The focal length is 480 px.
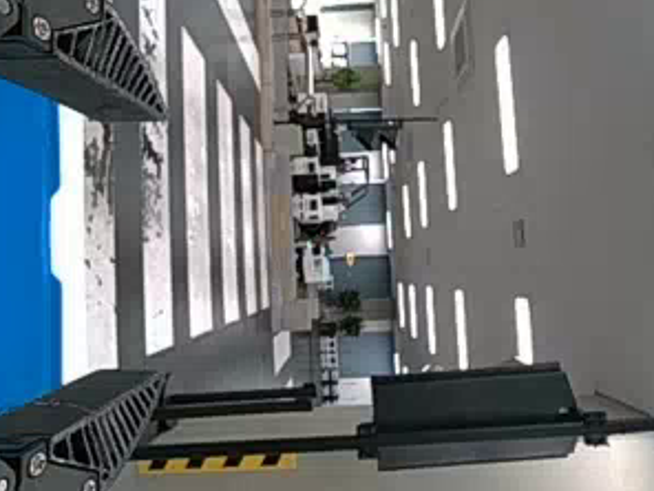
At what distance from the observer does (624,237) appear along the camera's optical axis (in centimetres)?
273.8

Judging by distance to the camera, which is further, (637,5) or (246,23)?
(246,23)

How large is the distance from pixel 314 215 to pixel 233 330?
18.506 feet

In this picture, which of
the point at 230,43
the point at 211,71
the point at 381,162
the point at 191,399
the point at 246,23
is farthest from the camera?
the point at 381,162

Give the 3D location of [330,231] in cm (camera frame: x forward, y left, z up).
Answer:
(1103.7, -7.9, 33.2)

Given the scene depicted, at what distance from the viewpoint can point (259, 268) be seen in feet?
20.002

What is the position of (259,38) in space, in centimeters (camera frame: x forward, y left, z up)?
(676.9, 95.3, 293.3)

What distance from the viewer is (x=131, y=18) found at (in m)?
2.594

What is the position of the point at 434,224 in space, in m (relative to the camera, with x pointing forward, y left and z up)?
(8.197, -1.841, 0.362)

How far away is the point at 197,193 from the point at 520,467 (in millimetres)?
2801

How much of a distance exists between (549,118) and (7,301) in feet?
12.971

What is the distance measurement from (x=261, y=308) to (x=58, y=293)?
5819 millimetres

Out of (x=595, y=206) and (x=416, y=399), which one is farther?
(x=595, y=206)

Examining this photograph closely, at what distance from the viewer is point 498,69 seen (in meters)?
4.756

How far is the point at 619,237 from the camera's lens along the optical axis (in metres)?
2.789

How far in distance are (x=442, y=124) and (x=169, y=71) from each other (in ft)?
16.577

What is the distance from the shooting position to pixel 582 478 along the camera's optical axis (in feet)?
7.556

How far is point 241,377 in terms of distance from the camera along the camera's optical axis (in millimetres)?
4853

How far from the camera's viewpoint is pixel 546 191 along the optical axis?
149.19 inches

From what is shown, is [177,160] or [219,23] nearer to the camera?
[177,160]

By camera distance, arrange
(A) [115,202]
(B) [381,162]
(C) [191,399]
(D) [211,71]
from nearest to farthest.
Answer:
1. (A) [115,202]
2. (C) [191,399]
3. (D) [211,71]
4. (B) [381,162]

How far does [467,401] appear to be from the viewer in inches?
66.21

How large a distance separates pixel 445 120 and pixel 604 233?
4.585m
